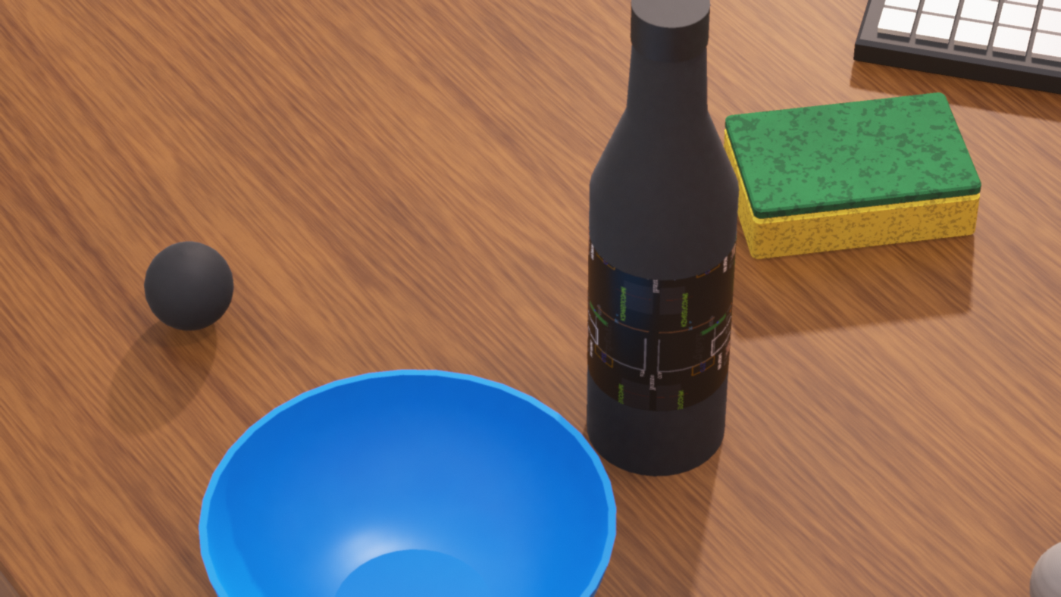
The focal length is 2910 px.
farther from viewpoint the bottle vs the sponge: The sponge.
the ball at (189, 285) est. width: 4 cm.
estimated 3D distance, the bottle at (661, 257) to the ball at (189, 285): 24 cm.
